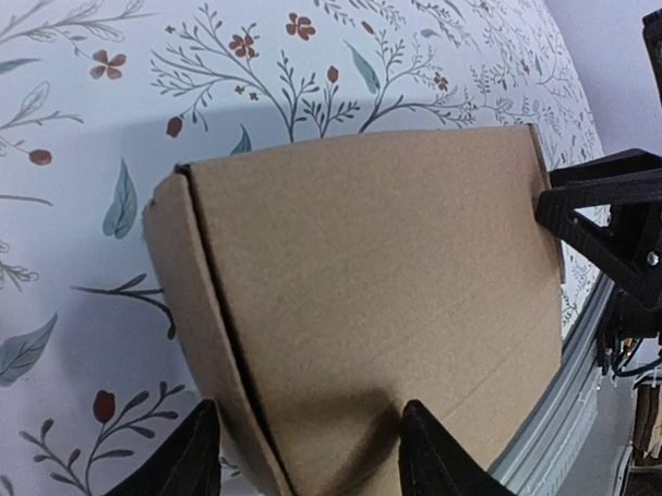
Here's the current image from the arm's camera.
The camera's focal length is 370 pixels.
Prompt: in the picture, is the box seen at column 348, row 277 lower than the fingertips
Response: no

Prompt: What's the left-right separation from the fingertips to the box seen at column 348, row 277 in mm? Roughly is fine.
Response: 9 right

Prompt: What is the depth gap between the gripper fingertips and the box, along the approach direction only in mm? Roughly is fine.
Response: 15

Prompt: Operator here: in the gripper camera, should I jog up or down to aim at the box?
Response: up

